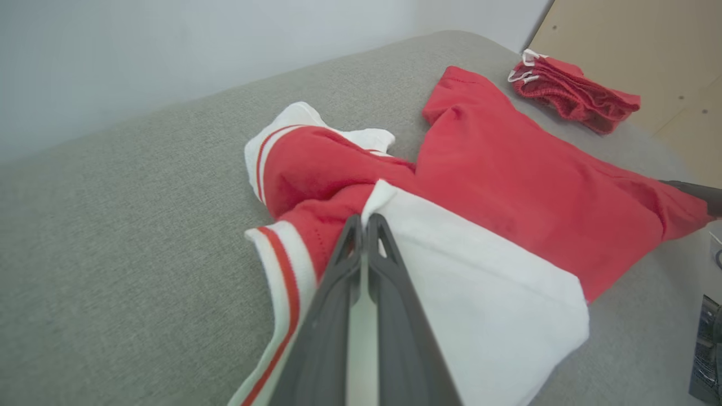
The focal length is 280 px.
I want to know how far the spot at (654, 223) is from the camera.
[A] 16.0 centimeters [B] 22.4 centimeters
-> [B] 22.4 centimeters
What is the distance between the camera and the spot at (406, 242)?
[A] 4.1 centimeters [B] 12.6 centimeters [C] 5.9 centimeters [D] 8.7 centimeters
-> [B] 12.6 centimeters
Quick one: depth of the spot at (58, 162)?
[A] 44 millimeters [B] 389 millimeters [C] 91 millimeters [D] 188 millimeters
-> [D] 188 millimeters
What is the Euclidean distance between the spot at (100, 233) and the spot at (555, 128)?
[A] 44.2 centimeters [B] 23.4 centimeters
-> [A] 44.2 centimeters
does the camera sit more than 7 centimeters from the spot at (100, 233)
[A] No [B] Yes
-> [B] Yes
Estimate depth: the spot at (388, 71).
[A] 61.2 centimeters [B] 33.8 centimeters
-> [B] 33.8 centimeters
